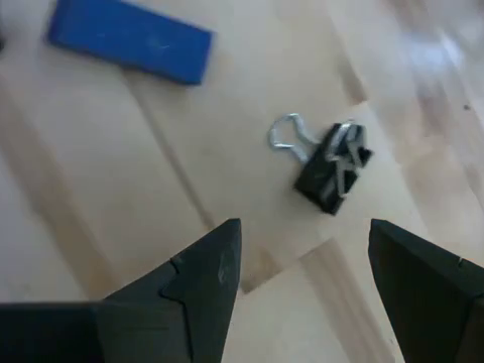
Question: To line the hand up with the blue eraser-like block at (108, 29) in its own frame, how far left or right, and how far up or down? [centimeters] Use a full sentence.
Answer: Aligning the claw with the blue eraser-like block at (108, 29) in the tool frame takes 6.6 centimeters left and 6.4 centimeters up.

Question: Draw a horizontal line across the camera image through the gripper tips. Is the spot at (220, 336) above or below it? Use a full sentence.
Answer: The spot at (220, 336) appears below the gripper tips in the camera image.

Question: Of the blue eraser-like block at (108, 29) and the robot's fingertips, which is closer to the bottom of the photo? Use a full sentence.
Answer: The robot's fingertips are closer to the bottom edge than the blue eraser-like block at (108, 29).

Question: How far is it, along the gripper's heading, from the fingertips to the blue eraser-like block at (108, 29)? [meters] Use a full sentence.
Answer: The forward offset of the blue eraser-like block at (108, 29) from the gripper's fingertips along the gripper's pointing direction is 0.020 meters.

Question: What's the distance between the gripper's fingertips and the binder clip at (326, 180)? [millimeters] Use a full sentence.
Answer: The binder clip at (326, 180) lies roughly 28 millimeters from the fingertips.

